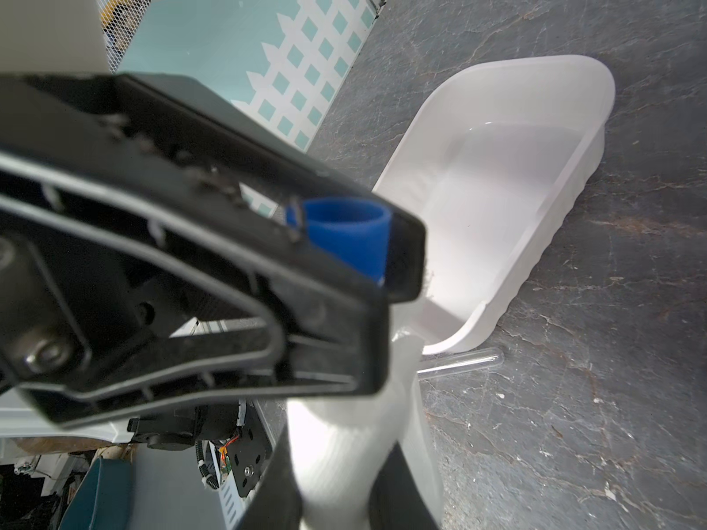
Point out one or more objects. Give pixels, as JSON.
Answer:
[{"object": "cap", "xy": [347, 239]}, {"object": "white cloth", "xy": [340, 463]}]

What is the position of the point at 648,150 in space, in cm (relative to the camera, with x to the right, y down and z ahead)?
(22.3, -8.1, 24.1)

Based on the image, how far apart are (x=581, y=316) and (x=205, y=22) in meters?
0.671

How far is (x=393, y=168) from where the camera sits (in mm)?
326

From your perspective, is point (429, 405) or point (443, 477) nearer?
point (443, 477)

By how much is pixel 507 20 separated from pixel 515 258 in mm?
333

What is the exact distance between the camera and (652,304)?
213 mm

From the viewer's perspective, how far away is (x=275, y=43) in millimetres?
578

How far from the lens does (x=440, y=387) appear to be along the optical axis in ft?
0.924

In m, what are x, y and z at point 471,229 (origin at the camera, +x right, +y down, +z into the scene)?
(0.118, -0.035, 0.310)

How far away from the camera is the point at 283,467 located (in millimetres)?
66

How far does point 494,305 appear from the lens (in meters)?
0.227

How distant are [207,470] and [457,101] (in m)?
0.592

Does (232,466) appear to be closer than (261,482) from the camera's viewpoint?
No

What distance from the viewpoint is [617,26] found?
286 mm

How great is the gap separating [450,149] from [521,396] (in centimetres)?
24.4

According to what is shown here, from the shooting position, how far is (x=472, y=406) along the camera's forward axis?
0.853ft

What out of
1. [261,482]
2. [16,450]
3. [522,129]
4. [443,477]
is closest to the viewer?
[261,482]
